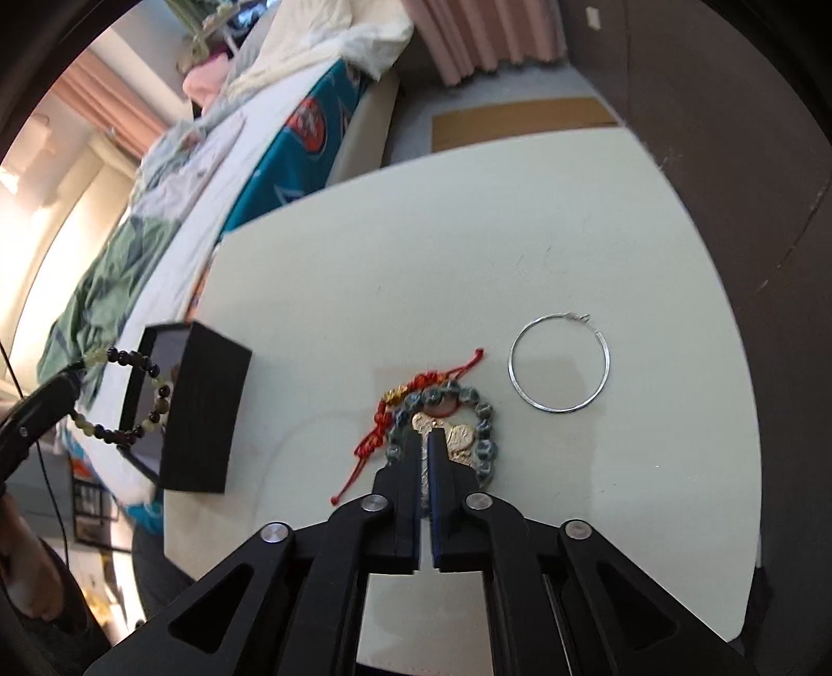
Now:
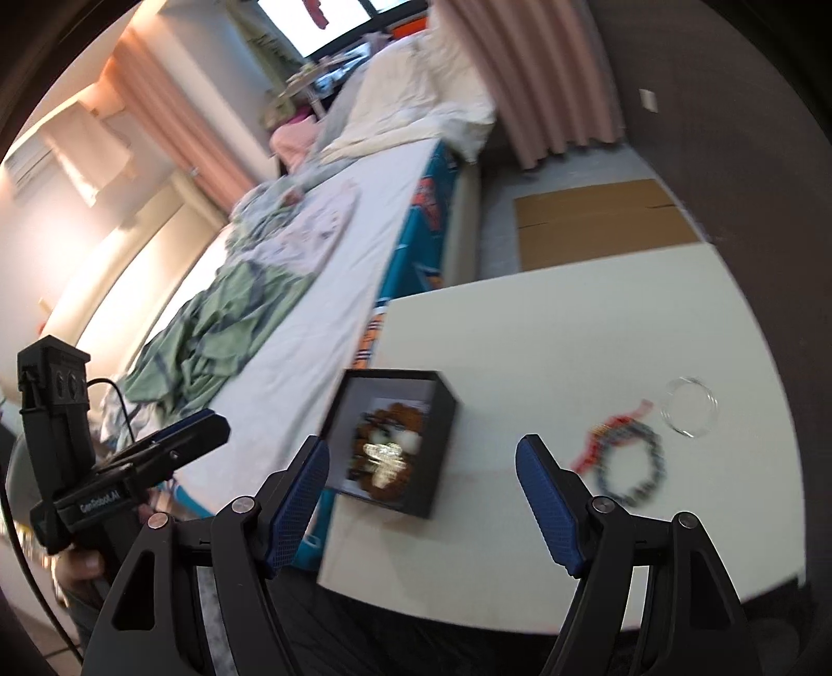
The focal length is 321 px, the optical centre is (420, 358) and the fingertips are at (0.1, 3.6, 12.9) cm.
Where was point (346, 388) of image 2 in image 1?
[152, 347]
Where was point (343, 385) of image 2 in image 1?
[152, 343]
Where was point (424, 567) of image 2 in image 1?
[223, 547]
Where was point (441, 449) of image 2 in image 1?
[233, 411]
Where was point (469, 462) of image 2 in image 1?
[257, 428]
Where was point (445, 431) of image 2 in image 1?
[236, 390]
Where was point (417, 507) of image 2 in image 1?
[188, 481]
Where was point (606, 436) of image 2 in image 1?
[404, 405]
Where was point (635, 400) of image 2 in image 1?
[470, 349]
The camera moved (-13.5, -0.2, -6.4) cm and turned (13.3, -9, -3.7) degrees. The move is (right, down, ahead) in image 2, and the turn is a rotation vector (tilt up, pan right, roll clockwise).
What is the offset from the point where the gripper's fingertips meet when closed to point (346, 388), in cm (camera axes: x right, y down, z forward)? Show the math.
In image 1: (152, 347)
Lens distortion: too large to triangulate
Depth ≈ 31.2 cm
Right of the camera ≈ -7.4 cm
Down from the camera ≈ 3.0 cm
From the fingertips = (right, down, depth) - fingertips = (-7.4, 3.0, 31.2) - (0.1, 3.6, 12.9) = (-7.5, -0.6, 18.3) cm
Between the fingers? no
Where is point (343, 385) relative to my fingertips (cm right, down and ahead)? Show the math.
In image 1: (152, 343)
Lens distortion: too large to triangulate
Depth ≈ 30.9 cm
Right of the camera = (x - centre x) * depth / focal length = (343 - 420) * 30.9 / 321 = -7.4 cm
Down from the camera = (y - centre y) * depth / focal length = (385 - 358) * 30.9 / 321 = 2.6 cm
From the fingertips = (right, down, depth) - fingertips = (-7.4, 2.6, 30.9) - (0.1, 3.6, 12.9) = (-7.5, -1.0, 18.0) cm
Between the fingers? no
